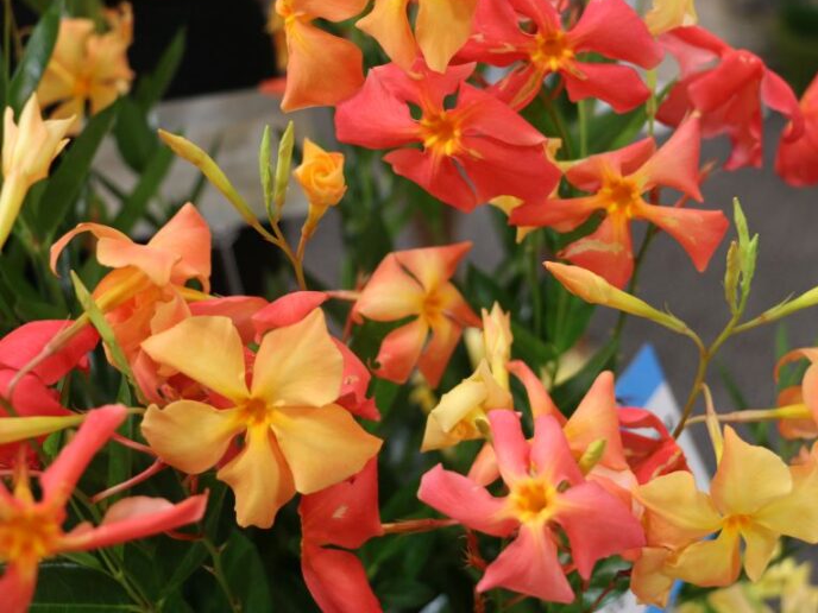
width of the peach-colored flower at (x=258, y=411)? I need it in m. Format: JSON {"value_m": 0.054}
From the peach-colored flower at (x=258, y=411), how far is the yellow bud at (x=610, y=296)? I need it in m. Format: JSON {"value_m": 0.084}
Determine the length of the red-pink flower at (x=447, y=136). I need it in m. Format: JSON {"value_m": 0.053}
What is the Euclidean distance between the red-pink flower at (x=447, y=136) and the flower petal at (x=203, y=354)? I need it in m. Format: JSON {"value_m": 0.089}
